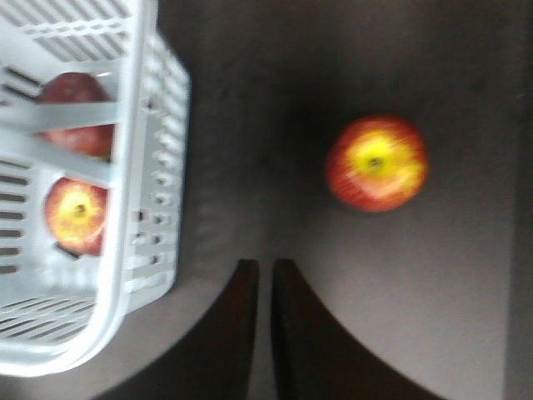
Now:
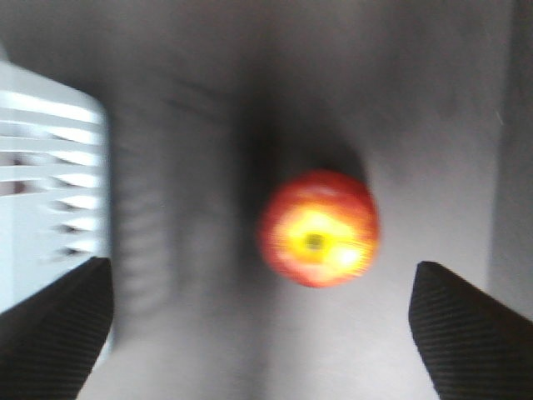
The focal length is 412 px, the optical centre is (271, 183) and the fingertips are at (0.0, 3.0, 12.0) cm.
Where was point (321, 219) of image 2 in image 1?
[384, 141]
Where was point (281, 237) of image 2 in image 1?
[349, 159]
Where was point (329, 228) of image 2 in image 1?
[390, 149]
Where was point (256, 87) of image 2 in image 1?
[320, 67]
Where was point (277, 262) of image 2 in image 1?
[345, 181]
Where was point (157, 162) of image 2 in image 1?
[229, 123]
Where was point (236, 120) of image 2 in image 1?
[302, 92]
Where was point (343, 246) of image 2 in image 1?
[401, 164]
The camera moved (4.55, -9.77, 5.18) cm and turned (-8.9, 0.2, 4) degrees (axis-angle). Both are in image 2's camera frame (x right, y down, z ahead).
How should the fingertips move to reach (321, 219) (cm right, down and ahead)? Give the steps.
Match in image 1: (384, 141)
Lens distortion: small
Without the rotation = (384, 141) rotated by (8.9, -0.2, -4) degrees = (380, 67)
Parallax in y = 67 - 219 = -152 px
Pixels from centre = 67 - 183 = -116 px
Depth = (focal length * move down - pixels from centre * move ahead) / parallax = (412 * (-9.77) - (-116) * 5.18) / (-152) = (-4025.24 - (-600.88)) / (-152) = -3424.36 / (-152) = 22.5 cm
Right of the camera = (x - centre x) * depth / focal length = (321 - 271) * 22.5 / 412 = 2.7 cm
Down from the camera = (y - centre y) * depth / focal length = (219 - 183) * 22.5 / 412 = 2.0 cm
Offset = (right, down, depth) - fingertips = (2.7, 2.0, 22.5) - (0.0, 3.0, 12.0) = (2.7, -1.0, 10.5) cm
If I closed now, would that point be between the fingertips? no
